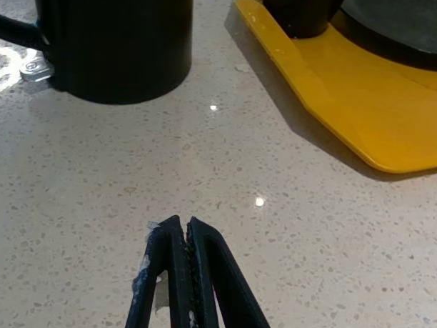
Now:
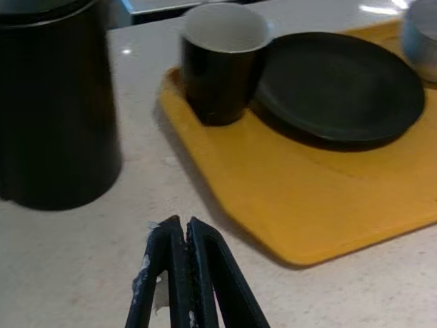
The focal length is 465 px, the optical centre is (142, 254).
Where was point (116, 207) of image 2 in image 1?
[182, 106]
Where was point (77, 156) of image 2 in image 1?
[147, 34]
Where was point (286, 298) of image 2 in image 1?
[372, 208]
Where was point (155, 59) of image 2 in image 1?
out of view
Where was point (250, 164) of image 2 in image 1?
[333, 76]
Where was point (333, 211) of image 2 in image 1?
[429, 127]
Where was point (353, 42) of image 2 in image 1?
out of view
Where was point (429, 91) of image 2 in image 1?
out of view
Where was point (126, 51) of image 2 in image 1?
out of view
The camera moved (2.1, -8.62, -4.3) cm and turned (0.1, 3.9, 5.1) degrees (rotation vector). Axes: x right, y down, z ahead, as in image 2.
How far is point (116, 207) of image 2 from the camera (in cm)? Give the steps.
Same point in image 1: (182, 106)
Lens distortion: small
Corrected for the turn = (182, 106) rotated by (-0.1, -3.9, -5.1) degrees = (137, 106)
Disparity in y = 106 − 207 = -101 px
Pixels from centre = 106 − 254 = -148 px
Depth = (focal length × move down − pixels from centre × move ahead) ÷ disparity = (465 × (-8.62) − (-148) × (-4.3)) ÷ (-101) = (-4008.3 − 636.4) ÷ (-101) = -4644.7 ÷ (-101) = 46.0 cm
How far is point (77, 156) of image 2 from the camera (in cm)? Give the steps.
Same point in image 1: (147, 34)
Lens distortion: small
Corrected for the turn = (147, 34) rotated by (-0.1, -3.9, -5.1) degrees = (96, 36)
Disparity in y = 36 − 156 = -120 px
Pixels from centre = 36 − 254 = -218 px
Depth = (focal length × move down − pixels from centre × move ahead) ÷ disparity = (465 × (-8.62) − (-218) × (-4.3)) ÷ (-120) = (-4008.3 − 937.4) ÷ (-120) = -4945.7 ÷ (-120) = 41.2 cm
